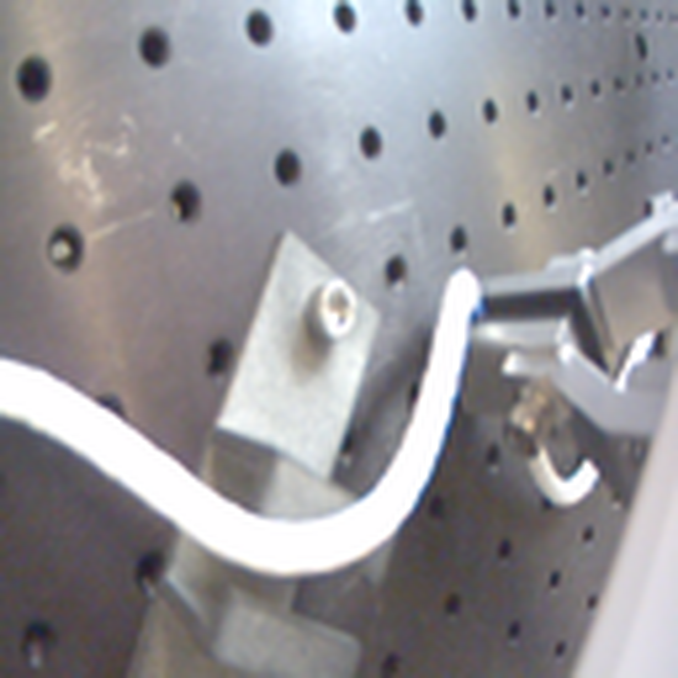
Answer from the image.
is there a grey clip here Yes.
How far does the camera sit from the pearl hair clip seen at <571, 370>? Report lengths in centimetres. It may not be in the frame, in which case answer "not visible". not visible
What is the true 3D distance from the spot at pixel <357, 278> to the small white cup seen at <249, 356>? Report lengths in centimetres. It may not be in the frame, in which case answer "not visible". not visible
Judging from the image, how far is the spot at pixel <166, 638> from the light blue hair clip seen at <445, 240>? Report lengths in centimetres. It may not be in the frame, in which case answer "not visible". not visible
Find the depth of the spot at pixel <177, 389>. Report lengths in centimetres. Measured from the camera, the spot at pixel <177, 389> is 10.2 cm away.
